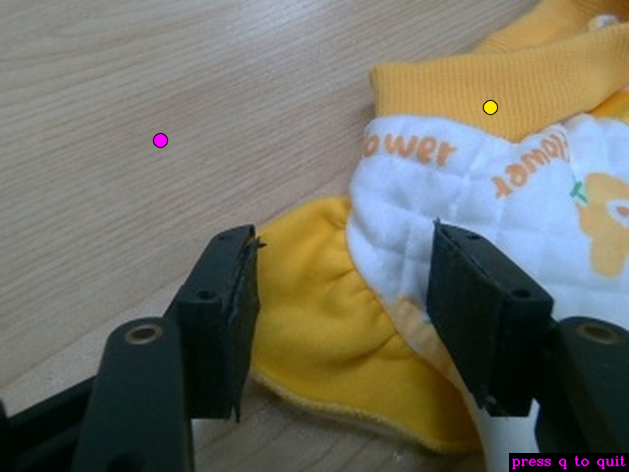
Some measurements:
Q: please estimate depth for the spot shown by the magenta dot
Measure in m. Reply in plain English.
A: Maybe 0.130 m.
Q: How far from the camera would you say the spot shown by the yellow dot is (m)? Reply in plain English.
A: Around 0.111 m.
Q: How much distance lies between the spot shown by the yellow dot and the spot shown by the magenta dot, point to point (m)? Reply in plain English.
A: They're about 0.095 m apart.
